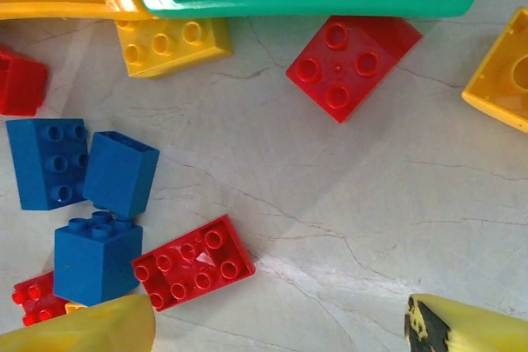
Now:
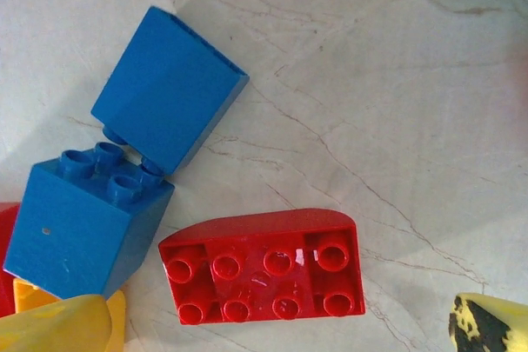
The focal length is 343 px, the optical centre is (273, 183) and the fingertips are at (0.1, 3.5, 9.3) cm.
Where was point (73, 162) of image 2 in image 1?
[75, 224]
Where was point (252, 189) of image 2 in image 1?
[183, 215]
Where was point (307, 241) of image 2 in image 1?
[202, 234]
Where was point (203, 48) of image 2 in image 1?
[121, 145]
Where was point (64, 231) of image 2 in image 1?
[75, 262]
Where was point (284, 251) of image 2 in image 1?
[189, 243]
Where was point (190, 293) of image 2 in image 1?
[154, 288]
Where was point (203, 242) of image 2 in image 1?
[152, 252]
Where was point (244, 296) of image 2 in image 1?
[179, 280]
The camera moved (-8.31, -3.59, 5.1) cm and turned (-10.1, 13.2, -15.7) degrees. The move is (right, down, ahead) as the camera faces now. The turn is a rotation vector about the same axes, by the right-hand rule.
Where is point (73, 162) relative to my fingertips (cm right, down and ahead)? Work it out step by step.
Match in image 1: (75, 224)
Lens distortion: small
With the camera's turn undone = (75, 224) rotated by (10.1, -13.2, 15.7) degrees = (-47, 87)
Shift in x = -47 - 73 = -120 px
Pixels from centre = -47 - 273 = -320 px
Depth = (focal length * move right - pixels from centre * move ahead) / shift = (343 * (-8.31) - (-320) * 5.1) / (-120) = (-2850.33 - (-1632)) / (-120) = -1218.33 / (-120) = 10.2 cm
Right of the camera = (x - centre x) * depth / focal length = (73 - 273) * 10.2 / 343 = -5.9 cm
Down from the camera = (y - centre y) * depth / focal length = (162 - 183) * 10.2 / 343 = -0.6 cm
From the fingertips = (right, down, depth) - fingertips = (-5.9, -0.6, 10.2) - (0.1, 3.5, 9.3) = (-6.0, -4.1, 0.9) cm
Between the fingers? no
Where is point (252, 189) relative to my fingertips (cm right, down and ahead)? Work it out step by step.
Match in image 1: (183, 215)
Lens distortion: small
With the camera's turn undone = (183, 215) rotated by (10.1, -13.2, 15.7) degrees = (94, 115)
Shift in x = 94 - 252 = -158 px
Pixels from centre = 94 - 273 = -179 px
Depth = (focal length * move right - pixels from centre * move ahead) / shift = (343 * (-8.31) - (-179) * 5.1) / (-158) = (-2850.33 - (-912.9)) / (-158) = -1937.43 / (-158) = 12.3 cm
Right of the camera = (x - centre x) * depth / focal length = (252 - 273) * 12.3 / 343 = -0.8 cm
Down from the camera = (y - centre y) * depth / focal length = (189 - 183) * 12.3 / 343 = 0.2 cm
From the fingertips = (right, down, depth) - fingertips = (-0.8, 0.2, 12.3) - (0.1, 3.5, 9.3) = (-0.9, -3.3, 3.0) cm
Between the fingers? no
